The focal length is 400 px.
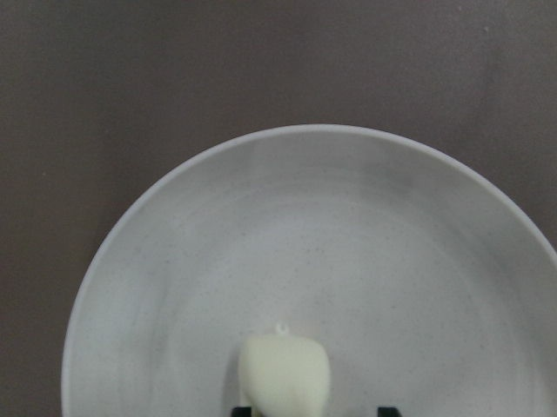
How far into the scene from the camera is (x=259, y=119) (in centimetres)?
18.6

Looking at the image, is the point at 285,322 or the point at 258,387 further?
the point at 285,322

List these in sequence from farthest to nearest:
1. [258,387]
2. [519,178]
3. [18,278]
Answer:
[18,278], [519,178], [258,387]

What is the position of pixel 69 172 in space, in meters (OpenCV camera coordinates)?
(-0.102, -0.017, 0.195)

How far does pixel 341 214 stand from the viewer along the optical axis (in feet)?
0.579

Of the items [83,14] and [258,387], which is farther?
[83,14]

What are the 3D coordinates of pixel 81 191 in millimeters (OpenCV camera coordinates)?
(-96, -8, 194)

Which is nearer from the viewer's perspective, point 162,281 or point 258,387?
point 258,387

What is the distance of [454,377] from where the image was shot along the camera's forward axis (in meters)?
0.167

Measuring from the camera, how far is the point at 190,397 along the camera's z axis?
18.0cm

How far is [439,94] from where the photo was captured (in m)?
0.177

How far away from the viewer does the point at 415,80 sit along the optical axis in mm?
179

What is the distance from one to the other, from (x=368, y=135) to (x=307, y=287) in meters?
0.071

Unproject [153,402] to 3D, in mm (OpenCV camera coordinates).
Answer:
(-56, 87, 179)

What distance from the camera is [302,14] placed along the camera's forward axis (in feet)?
0.609

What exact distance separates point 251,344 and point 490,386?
3.90 inches

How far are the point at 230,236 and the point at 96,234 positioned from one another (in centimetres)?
6.6

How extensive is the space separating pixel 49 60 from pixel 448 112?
0.631 feet

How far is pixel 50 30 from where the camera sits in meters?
0.200

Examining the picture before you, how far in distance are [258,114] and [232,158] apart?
1.27 inches

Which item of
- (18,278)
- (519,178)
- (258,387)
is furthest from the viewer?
(18,278)

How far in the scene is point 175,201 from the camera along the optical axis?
0.170 meters

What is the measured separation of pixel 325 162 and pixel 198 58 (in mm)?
80
